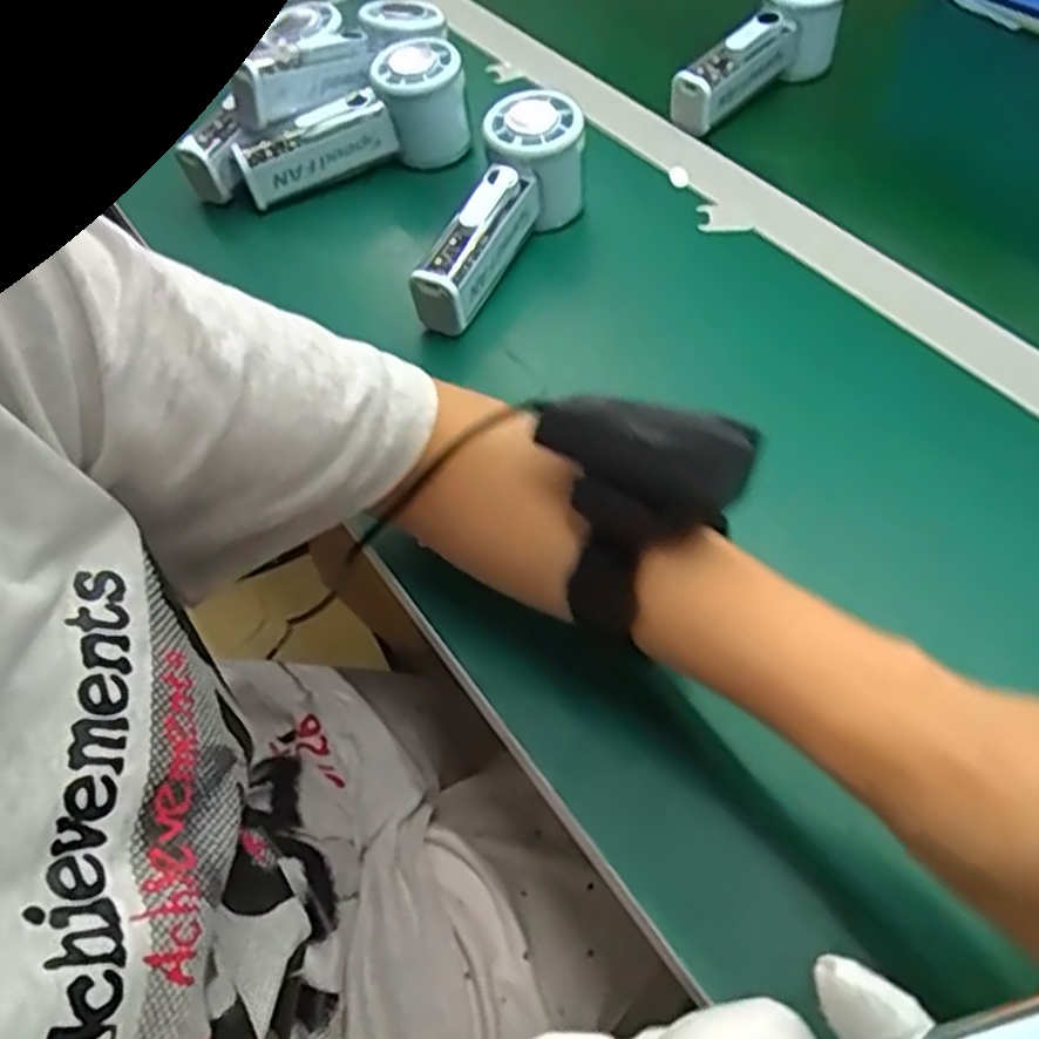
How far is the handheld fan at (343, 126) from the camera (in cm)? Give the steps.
Opposite edges: (231, 148), (464, 91)
True size ≈ 15.4 cm
Size in pixels = sqrt((464 - 231)^2 + (148 - 91)^2) = 240 px
Focal length ≈ 870 px
Depth = focal length * true size / size in pixels = 870 * 15.4 / 240 = 55.8 cm
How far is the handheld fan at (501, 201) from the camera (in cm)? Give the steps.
Opposite edges: (565, 95), (452, 337)
True size ≈ 15.2 cm
Size in pixels = sqrt((565 - 452)^2 + (337 - 95)^2) = 267 px
Depth = focal length * true size / size in pixels = 870 * 15.2 / 267 = 49.5 cm
